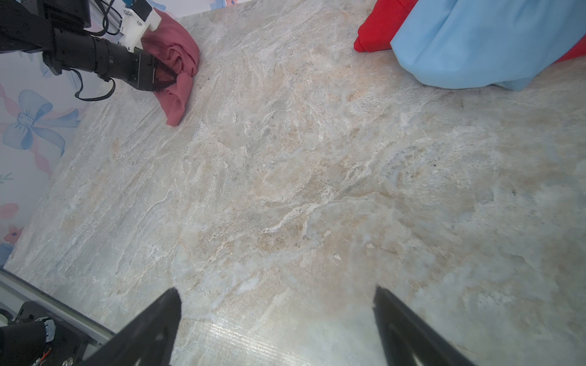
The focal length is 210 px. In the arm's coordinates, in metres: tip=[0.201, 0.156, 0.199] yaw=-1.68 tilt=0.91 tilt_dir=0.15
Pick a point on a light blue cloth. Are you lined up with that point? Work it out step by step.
Light blue cloth: pixel (462, 43)
Spot straight below the gripper: (325, 283)
Error right in the image: about 0.191 m
Error up in the image: about 0.243 m
Image right, in the arm's axes = (cos(yaw), sin(yaw)) = (cos(-1.68), sin(-1.68)) = (-0.109, -0.994)
Image up, in the arm's axes = (-sin(yaw), cos(yaw)) = (0.994, -0.109)
Move = error right * image right + error up * image up = 0.191 * (-0.109, -0.994) + 0.243 * (0.994, -0.109) = (0.221, -0.216) m
Goal = tip + move = (0.201, 0.156) + (0.221, -0.216) = (0.422, -0.060) m
Distance to move = sqrt(0.221^2 + (-0.216)^2) = 0.309 m
Lined up (within 0.02 m)? 0.309 >= 0.02, so no
